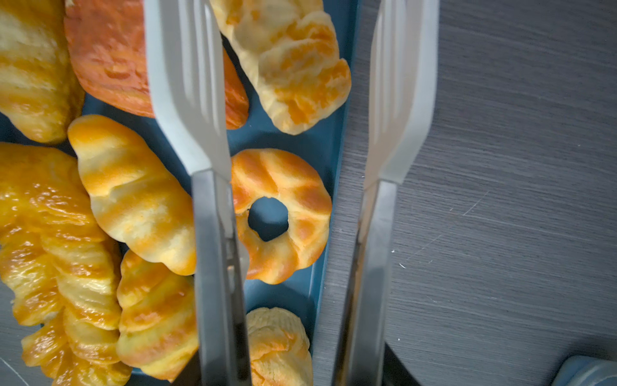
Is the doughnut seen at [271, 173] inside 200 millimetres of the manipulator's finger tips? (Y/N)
Y.
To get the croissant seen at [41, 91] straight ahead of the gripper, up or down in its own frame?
Up.
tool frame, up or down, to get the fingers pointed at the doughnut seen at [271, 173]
Up.
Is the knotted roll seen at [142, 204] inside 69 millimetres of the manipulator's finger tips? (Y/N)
N.
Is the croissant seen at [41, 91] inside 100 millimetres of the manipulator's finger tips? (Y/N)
N.
